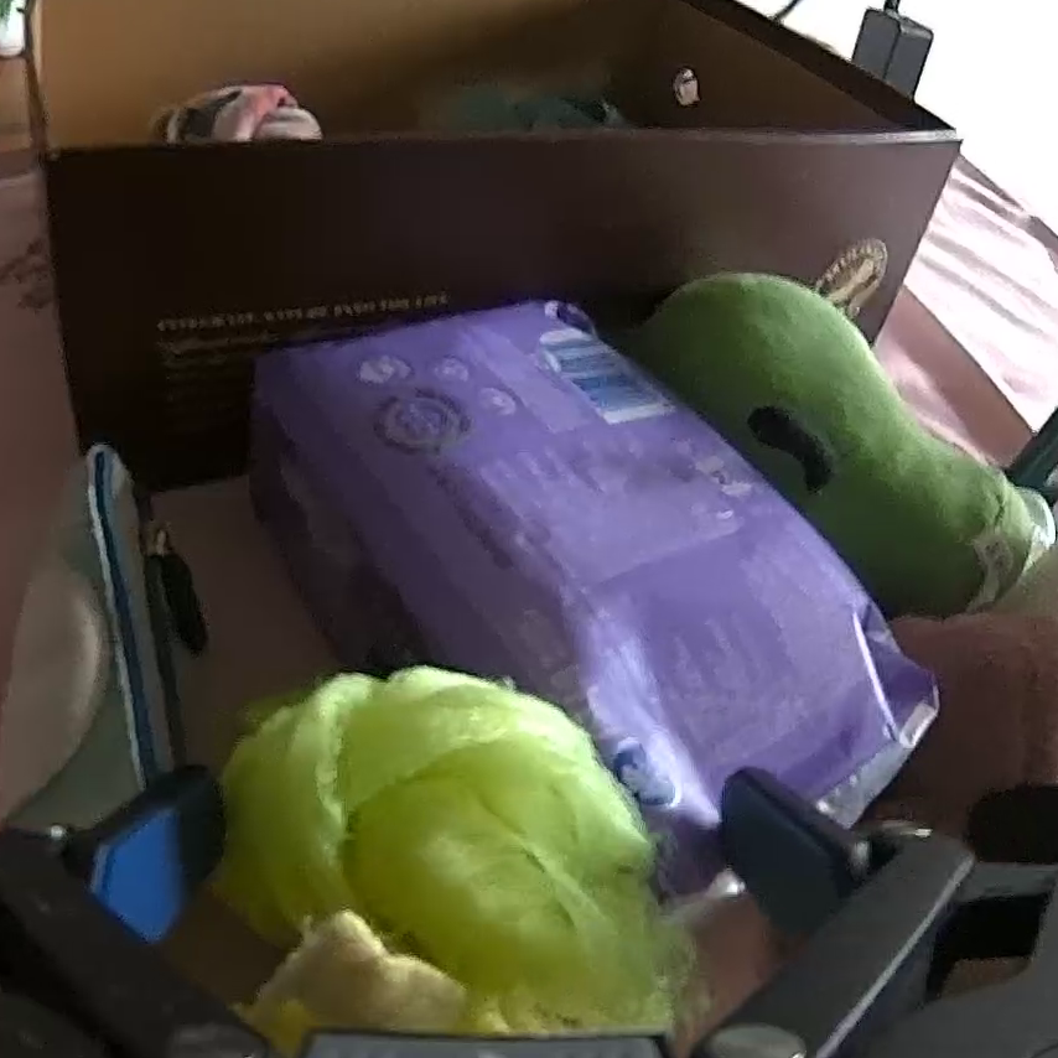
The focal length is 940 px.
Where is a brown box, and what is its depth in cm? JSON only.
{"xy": [758, 154], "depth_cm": 23.2}
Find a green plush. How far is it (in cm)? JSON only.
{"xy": [758, 356], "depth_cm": 23.5}
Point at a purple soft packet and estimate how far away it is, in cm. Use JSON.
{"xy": [483, 496], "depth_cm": 18.6}
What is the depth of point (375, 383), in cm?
20.5
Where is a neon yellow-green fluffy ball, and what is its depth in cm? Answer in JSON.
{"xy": [435, 803], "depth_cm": 11.9}
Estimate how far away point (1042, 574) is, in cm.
21.9
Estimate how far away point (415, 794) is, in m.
0.120
